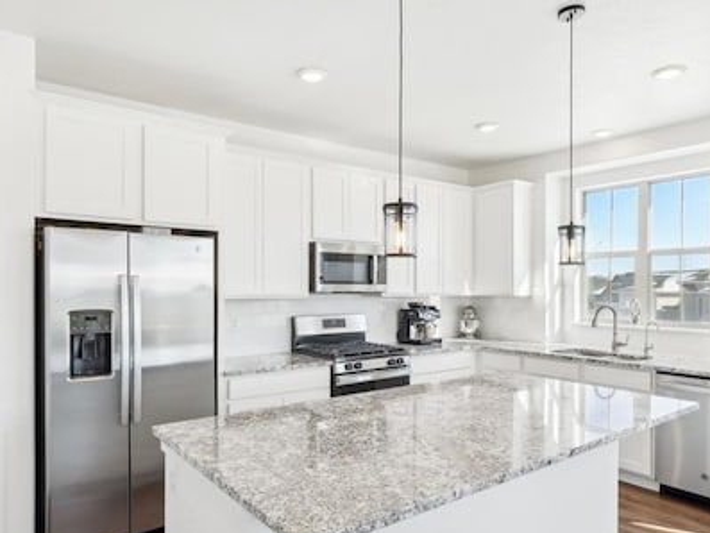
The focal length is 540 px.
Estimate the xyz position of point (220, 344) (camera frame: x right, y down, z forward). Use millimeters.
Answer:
(-803, 468, 3231)

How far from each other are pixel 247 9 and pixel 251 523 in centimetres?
210

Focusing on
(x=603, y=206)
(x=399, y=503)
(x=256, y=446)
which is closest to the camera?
(x=399, y=503)

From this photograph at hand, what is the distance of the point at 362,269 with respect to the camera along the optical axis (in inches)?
172

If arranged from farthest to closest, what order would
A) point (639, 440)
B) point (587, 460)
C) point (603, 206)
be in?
point (603, 206) > point (639, 440) > point (587, 460)

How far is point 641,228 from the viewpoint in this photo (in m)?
4.55

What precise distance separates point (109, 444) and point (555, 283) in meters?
3.88

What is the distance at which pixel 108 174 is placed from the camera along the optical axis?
2.98 metres

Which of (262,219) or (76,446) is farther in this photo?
(262,219)

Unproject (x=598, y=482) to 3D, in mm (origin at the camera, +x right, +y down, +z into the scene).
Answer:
(1165, 1033, 2566)

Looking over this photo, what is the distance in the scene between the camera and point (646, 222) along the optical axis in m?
4.51

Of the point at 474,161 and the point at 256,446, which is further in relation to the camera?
the point at 474,161

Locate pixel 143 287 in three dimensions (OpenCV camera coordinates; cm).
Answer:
(-114, 11, 292)

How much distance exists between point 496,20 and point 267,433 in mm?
2069

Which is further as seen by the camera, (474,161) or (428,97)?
(474,161)

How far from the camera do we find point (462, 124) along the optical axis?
162 inches

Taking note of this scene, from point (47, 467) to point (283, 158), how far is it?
2.45 m

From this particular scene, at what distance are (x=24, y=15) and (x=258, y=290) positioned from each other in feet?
6.75

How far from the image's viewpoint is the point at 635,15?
2.46m

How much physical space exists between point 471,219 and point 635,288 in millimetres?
1575

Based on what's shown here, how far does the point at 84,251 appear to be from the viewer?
2759 mm

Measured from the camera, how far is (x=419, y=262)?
15.8ft

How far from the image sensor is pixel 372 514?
124 cm
